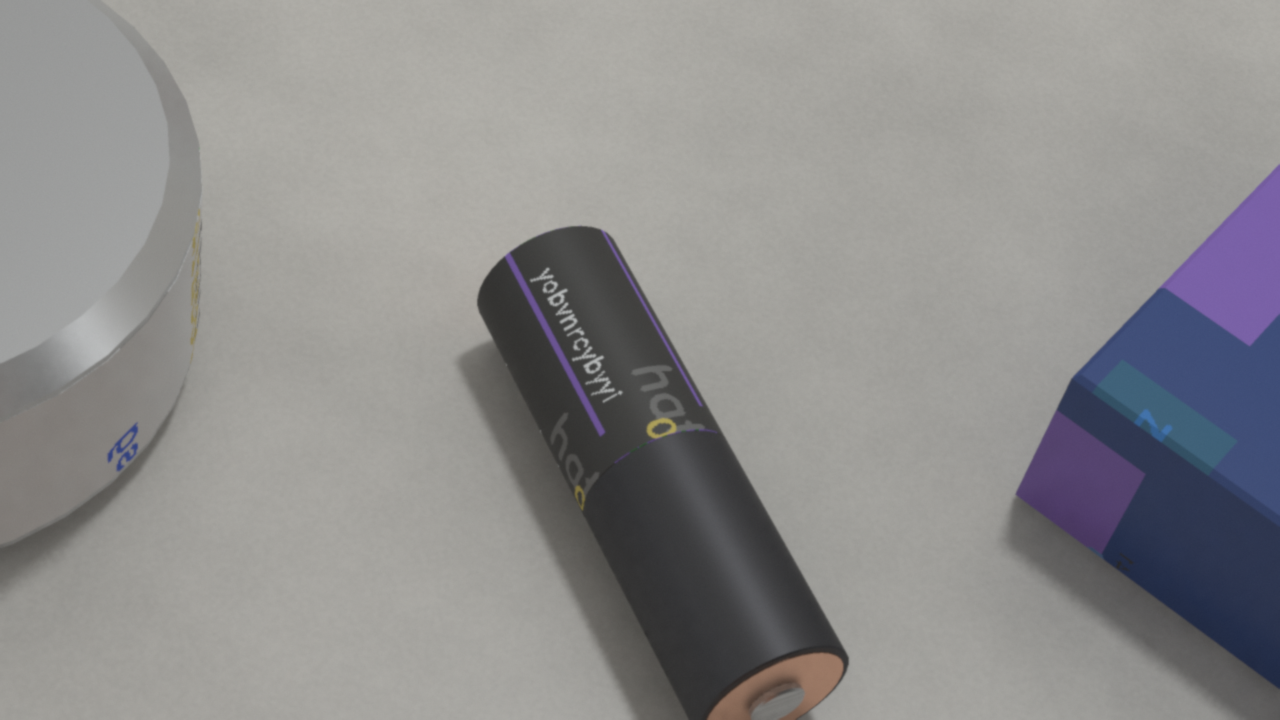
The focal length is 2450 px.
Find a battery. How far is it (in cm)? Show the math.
Pixel: (659, 482)
Endpoints: (587, 522), (727, 443)
Size in the image = sqrt((727 - 587)^2 + (522 - 443)^2) = 161 px
Physical size: about 2.0 cm
Distance = focal length * physical size / size in the image = 2450 * 2.0 / 161 = 30.4 cm
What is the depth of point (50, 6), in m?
0.318
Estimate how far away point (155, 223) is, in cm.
29.9
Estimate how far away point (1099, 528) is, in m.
0.330
